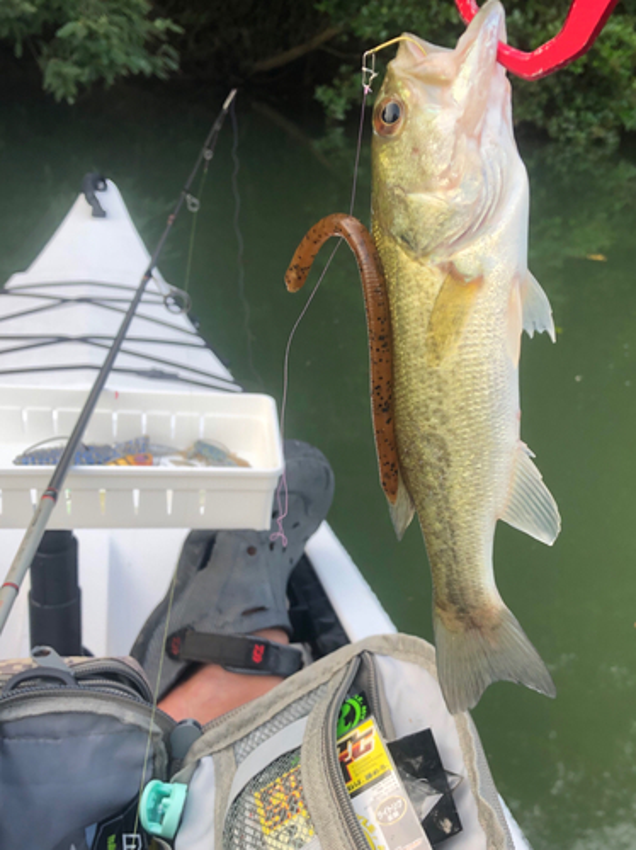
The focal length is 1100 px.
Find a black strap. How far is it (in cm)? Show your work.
Pixel: (235, 651)
Endpoints: (165, 643), (301, 662)
Span in pixels = sqrt((301 - 165)**2 + (662 - 643)**2) = 137 px
Real span ~ 9.6 cm
Depth = focal length * real span / span in pixels = 1100 * 9.6 / 137 = 77.1 cm
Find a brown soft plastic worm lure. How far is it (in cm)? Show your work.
Pixel: (374, 328)
Endpoints: (334, 216), (395, 498)
Span in pixels = sqrt((395 - 334)**2 + (498 - 216)**2) = 289 px
Real span ~ 10.7 cm
Depth = focal length * real span / span in pixels = 1100 * 10.7 / 289 = 40.7 cm
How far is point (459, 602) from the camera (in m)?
0.45
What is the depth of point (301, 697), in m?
0.60
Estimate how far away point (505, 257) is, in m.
0.42
